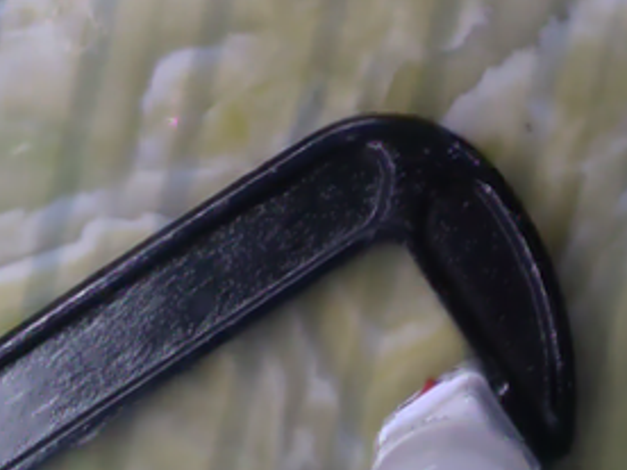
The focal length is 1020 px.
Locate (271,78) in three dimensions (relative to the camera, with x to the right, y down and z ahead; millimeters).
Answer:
(-14, -55, 367)

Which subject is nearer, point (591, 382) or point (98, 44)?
point (591, 382)

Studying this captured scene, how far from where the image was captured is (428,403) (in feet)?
1.104

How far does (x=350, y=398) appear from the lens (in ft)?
1.200

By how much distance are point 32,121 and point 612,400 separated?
22.8 centimetres

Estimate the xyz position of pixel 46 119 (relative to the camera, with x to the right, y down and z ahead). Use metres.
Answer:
(-0.093, -0.041, 0.383)

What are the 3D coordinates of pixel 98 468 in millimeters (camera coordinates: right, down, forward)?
(-76, 85, 384)

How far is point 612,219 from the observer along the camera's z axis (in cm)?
34.7

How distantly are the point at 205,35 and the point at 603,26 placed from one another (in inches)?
5.47

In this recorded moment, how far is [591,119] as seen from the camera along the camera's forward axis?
1.138ft

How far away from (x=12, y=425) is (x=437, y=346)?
5.92 inches

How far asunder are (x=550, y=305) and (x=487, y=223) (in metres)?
0.035

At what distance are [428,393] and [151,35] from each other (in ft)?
0.522

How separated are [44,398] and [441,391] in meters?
0.140

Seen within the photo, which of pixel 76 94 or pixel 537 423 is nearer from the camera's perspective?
pixel 537 423

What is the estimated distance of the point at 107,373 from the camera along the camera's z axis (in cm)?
36.9

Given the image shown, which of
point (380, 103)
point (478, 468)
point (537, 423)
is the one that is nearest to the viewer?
point (478, 468)

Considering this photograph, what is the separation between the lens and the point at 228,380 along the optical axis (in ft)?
1.226

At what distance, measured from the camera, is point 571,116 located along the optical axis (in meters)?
0.348

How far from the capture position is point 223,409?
374 mm

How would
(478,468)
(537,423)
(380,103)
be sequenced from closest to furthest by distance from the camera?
(478,468), (537,423), (380,103)

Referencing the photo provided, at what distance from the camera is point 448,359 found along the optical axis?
14.12 inches

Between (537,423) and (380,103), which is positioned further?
(380,103)
